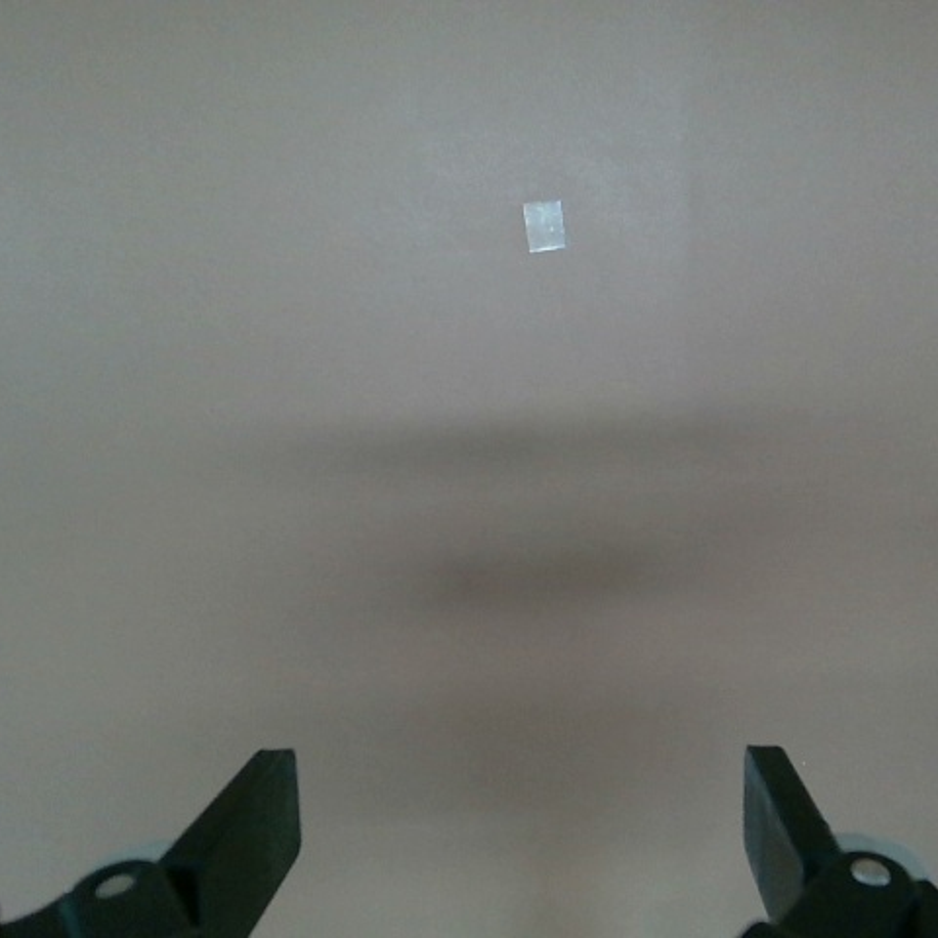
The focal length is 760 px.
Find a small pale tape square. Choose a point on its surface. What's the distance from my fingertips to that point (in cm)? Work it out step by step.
Where the fingertips would meet: at (521, 763), depth ~ 16.4 cm
Small pale tape square: at (548, 227), depth ~ 48.7 cm
Forward = object depth - fingertip depth = 48.7 - 16.4 = 32.3 cm
Right of the fingertips ~ -0.3 cm
Down from the fingertips ~ -22.3 cm
Total distance = sqrt(forward**2 + right**2 + down**2) = sqrt(32.3**2 + (-0.3)**2 + (-22.3)**2) = 39.3 cm
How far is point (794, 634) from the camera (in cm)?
55.4
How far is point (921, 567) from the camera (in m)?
0.546
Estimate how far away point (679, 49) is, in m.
0.467
